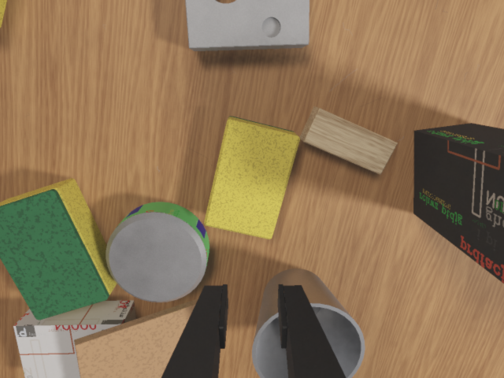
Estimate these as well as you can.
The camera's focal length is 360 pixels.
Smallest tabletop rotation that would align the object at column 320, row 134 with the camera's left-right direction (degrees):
23°
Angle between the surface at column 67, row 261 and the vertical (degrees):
90°
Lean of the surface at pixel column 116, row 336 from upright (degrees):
60°
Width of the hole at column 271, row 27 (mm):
14 mm
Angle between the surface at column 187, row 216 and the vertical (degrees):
0°
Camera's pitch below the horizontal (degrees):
73°
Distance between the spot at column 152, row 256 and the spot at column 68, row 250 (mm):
66 mm
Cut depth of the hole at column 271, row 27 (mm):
4 mm
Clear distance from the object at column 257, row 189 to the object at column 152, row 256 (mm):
9 mm
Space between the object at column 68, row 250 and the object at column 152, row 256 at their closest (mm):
7 mm
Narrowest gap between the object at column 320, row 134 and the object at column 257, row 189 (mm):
5 mm
